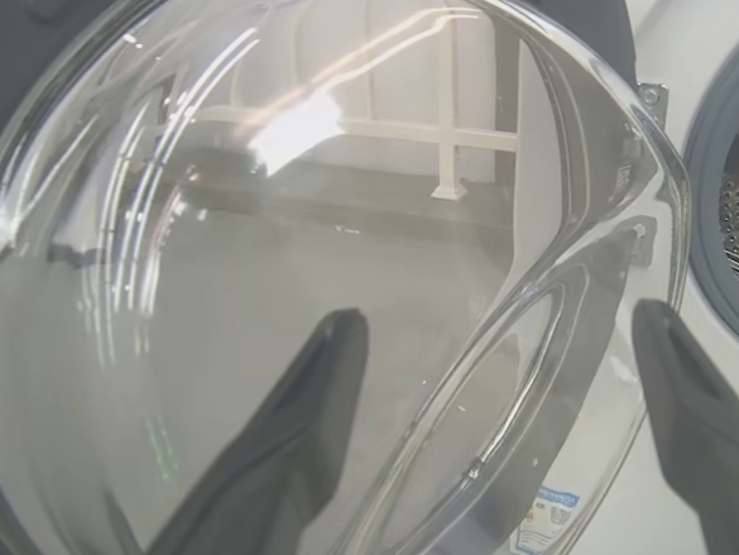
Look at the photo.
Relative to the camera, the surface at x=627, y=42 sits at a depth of 13.5 inches.
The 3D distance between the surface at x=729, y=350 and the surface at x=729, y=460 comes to 18.8 inches.
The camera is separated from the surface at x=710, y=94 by 15.6 inches.
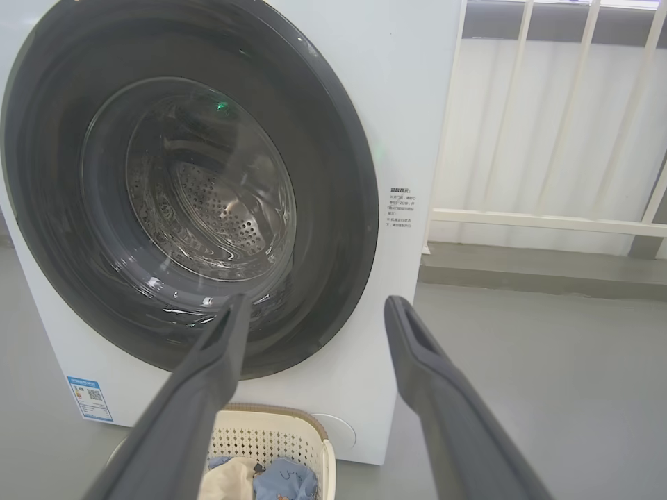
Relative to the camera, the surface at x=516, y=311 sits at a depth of 44.4 inches.
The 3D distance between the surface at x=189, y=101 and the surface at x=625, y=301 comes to 58.1 inches.
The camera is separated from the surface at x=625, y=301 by 48.1 inches.
